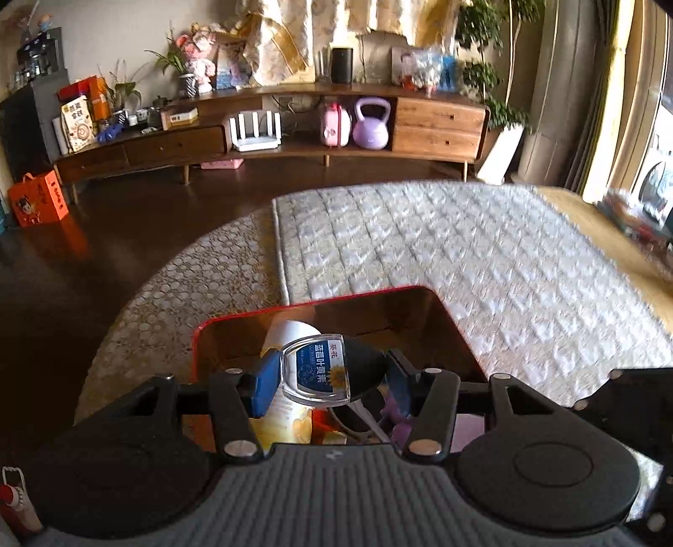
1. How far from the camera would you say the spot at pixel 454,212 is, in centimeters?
Approximately 45.4 cm.
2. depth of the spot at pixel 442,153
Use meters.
I'd estimate 1.538 m.
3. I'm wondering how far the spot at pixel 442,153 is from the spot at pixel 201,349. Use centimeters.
approx 166.9 cm
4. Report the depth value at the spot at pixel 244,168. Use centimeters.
173.7 cm.
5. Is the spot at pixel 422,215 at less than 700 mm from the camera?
yes
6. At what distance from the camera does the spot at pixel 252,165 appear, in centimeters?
It's 176.1 cm away.
